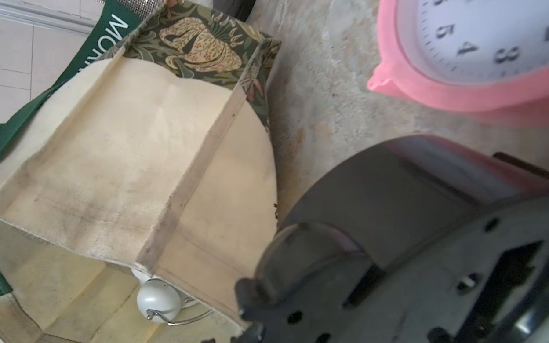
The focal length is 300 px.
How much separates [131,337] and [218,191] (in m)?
0.218

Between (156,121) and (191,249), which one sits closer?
(191,249)

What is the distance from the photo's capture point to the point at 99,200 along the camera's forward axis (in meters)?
0.169

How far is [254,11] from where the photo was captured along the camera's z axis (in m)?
0.353

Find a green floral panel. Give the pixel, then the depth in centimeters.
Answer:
[204,41], 26.2 centimeters

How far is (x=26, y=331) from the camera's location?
9.99 inches

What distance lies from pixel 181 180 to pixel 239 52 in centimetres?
14.5

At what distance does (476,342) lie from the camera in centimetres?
13.5

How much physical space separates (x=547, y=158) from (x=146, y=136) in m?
0.209

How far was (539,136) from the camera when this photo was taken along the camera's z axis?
0.476 feet

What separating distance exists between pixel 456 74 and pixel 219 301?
15.0cm

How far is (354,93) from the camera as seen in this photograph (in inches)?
8.87

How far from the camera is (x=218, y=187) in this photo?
18.6 centimetres

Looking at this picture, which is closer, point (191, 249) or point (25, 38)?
point (191, 249)

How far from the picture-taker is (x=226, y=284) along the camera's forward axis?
161 millimetres

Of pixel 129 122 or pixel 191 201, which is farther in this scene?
pixel 129 122

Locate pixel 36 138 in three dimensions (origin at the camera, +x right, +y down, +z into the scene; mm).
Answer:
(-172, -22, 188)

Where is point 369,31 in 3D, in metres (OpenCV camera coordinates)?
(0.063, -0.088, 0.218)
